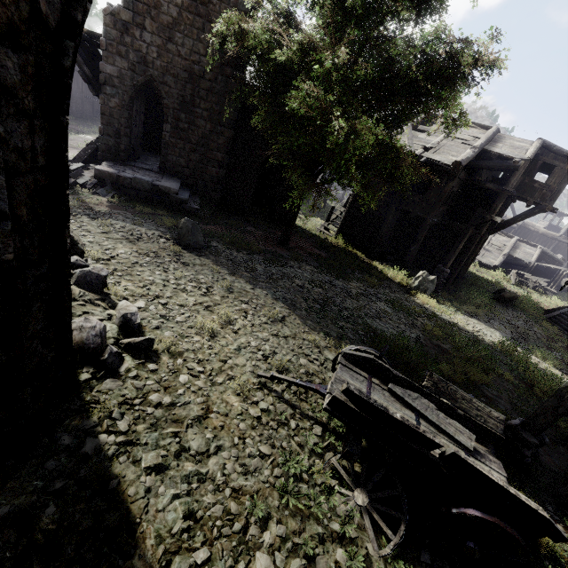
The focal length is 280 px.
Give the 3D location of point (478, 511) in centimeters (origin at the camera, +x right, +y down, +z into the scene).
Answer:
(233, 272, 340)

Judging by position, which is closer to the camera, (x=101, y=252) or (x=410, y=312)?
(x=101, y=252)

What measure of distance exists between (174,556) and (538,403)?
36.2 feet

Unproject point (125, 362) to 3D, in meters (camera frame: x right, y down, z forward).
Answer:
(-2.50, 1.24, 4.48)

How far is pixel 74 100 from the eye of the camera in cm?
3055

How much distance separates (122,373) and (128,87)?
46.6 feet

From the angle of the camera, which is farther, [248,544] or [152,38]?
[152,38]

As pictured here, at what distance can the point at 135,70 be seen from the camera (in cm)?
1268

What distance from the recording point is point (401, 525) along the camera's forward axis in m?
3.59

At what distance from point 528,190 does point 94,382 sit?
923 inches

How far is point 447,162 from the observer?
1532 centimetres

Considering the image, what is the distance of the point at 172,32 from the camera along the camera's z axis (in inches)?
485

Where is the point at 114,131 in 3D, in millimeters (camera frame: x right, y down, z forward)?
(-8163, -7311, 13641)

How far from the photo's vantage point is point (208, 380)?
4.81 meters

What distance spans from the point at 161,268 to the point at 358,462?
6.53m

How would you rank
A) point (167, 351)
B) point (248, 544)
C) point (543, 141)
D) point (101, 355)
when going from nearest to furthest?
point (248, 544)
point (101, 355)
point (167, 351)
point (543, 141)

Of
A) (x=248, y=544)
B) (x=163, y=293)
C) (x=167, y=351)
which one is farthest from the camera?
(x=163, y=293)

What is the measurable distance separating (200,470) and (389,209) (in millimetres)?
17664

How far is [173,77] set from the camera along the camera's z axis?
13.1 m

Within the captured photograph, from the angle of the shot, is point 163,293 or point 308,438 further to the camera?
point 163,293

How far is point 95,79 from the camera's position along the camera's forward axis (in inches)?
533

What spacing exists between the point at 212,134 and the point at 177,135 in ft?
5.61

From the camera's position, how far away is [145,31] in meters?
12.1
